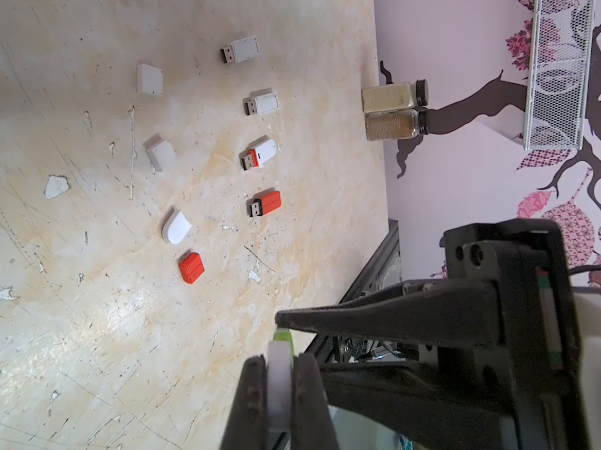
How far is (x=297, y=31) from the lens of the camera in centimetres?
40.5

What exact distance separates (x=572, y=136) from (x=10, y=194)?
0.835 m

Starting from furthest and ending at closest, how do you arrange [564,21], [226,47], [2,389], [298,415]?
[564,21] > [226,47] > [2,389] > [298,415]

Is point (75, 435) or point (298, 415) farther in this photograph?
point (75, 435)

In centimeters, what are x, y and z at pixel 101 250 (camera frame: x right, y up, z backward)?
(-12.3, -1.4, -20.6)

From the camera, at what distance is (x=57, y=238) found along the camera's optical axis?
0.599 ft

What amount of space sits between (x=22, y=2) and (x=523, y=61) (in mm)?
778

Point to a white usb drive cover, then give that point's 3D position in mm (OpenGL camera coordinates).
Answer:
(278, 385), at (-6, -35, -86)

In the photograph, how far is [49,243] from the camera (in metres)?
0.179

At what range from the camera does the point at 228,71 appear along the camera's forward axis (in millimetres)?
298

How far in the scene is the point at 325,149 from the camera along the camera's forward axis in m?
0.494

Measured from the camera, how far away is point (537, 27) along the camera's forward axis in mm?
629

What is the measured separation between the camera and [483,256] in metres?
0.141

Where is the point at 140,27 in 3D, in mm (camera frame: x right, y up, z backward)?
(-110, 126, -215)

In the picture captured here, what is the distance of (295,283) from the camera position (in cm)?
43.5

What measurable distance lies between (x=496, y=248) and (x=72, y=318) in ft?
0.708

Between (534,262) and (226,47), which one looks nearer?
(534,262)

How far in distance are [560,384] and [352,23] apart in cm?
58.4
